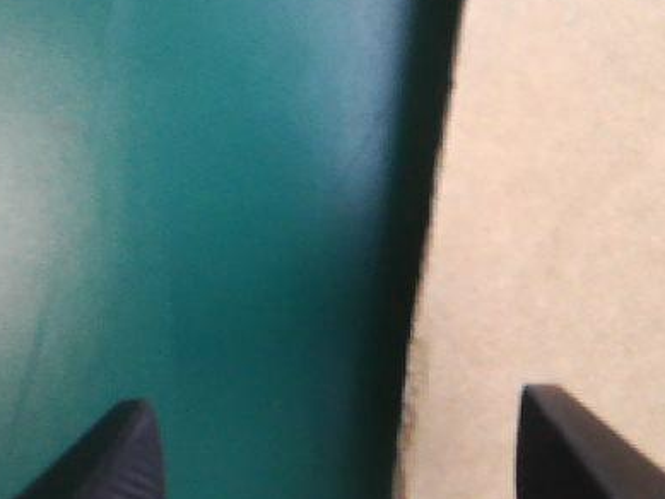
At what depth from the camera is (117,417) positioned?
0.356 feet

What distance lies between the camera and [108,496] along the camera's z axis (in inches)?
3.70

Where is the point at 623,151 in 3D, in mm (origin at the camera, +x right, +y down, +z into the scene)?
(63, -21, 185)

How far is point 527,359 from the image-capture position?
0.617ft

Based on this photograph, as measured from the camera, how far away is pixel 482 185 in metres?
0.178

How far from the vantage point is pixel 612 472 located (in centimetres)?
9.1

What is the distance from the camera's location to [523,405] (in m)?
0.113

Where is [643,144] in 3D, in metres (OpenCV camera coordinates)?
(0.068, -0.023, 0.185)

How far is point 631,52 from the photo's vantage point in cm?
18.1

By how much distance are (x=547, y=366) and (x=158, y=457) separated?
10.4cm

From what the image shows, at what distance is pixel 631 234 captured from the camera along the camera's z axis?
0.618 feet

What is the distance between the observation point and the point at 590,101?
0.181m

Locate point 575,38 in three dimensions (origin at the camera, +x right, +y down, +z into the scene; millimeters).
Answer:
(51, -45, 178)
